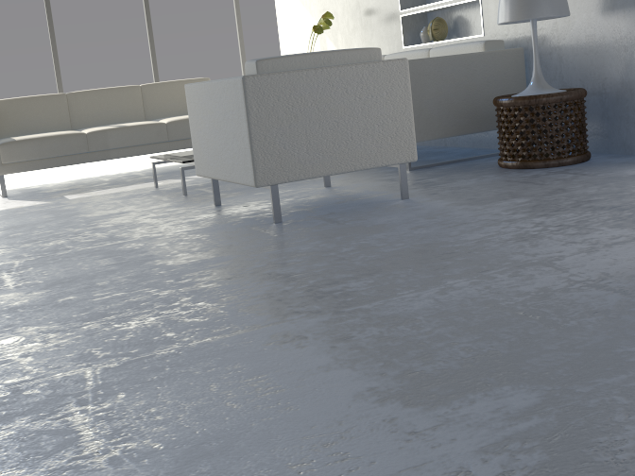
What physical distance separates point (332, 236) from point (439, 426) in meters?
1.65

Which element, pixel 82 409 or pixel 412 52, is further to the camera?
pixel 412 52

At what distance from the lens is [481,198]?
11.1ft

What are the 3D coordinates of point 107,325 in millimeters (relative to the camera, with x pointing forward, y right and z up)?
(2111, -530, -220)

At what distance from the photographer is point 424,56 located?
5.23 metres

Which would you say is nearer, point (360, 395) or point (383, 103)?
point (360, 395)

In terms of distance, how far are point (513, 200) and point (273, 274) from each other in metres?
1.22

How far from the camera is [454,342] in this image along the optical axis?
1708 millimetres

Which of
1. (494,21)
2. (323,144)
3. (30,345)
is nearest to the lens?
(30,345)

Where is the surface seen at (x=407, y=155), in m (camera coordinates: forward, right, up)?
(3.54, 0.38, 0.35)

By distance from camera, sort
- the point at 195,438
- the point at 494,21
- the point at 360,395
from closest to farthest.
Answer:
the point at 195,438, the point at 360,395, the point at 494,21

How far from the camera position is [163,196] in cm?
460

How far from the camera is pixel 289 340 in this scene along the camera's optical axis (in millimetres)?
1833

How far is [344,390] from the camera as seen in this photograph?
151 cm

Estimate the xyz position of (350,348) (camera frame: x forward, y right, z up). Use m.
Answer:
(1.74, 0.07, -0.23)

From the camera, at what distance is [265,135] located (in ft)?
10.7

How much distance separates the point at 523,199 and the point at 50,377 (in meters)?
2.07

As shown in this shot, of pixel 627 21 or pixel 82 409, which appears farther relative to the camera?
pixel 627 21

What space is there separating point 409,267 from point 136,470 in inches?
48.9

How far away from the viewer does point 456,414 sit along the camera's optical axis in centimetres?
136

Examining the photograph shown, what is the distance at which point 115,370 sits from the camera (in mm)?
1754

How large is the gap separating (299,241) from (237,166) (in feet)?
2.08

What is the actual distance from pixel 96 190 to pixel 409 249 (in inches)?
127
